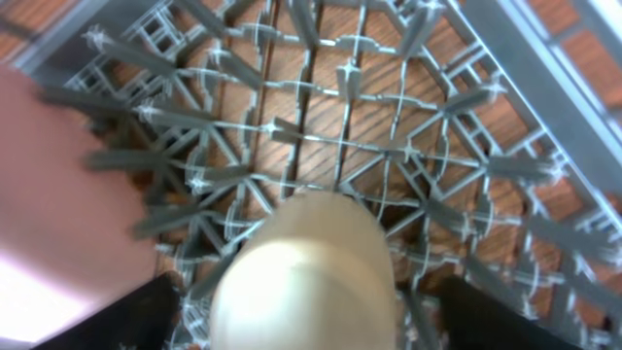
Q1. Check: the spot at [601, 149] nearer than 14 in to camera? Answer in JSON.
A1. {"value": true}

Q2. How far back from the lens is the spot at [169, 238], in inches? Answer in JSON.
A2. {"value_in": 10.9}

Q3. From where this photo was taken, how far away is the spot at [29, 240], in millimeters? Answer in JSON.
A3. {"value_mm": 110}

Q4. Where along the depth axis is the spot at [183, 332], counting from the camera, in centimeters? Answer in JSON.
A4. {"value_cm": 27.0}

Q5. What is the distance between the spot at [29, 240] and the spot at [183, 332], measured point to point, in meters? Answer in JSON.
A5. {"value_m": 0.196}

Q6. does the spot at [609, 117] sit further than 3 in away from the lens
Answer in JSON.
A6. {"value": true}

